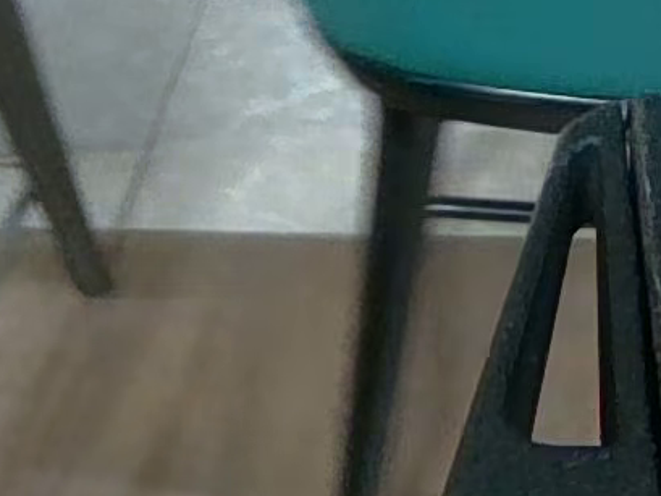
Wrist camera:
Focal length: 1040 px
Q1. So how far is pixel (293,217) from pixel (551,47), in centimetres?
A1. Roughly 78.9cm in a straight line.

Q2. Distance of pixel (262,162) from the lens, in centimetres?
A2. 125.0cm from the camera.

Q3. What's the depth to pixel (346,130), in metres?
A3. That's 1.279m.

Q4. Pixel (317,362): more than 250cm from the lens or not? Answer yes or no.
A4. No.

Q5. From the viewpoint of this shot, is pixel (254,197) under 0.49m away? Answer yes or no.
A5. No.

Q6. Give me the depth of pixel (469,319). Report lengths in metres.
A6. Depth: 1.072m.

